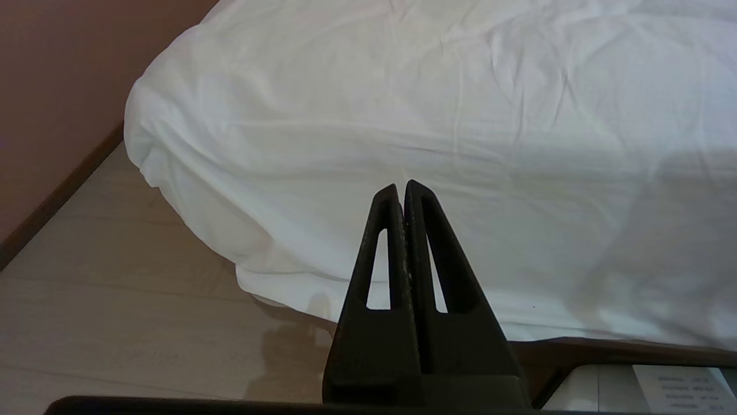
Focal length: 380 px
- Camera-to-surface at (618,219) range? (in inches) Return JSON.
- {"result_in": 13}
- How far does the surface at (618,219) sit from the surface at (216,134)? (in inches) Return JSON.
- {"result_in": 15}
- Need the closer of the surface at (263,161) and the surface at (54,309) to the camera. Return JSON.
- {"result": "surface at (263,161)"}
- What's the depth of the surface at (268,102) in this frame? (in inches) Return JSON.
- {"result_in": 14}
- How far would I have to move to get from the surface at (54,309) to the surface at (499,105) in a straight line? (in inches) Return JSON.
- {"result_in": 42}
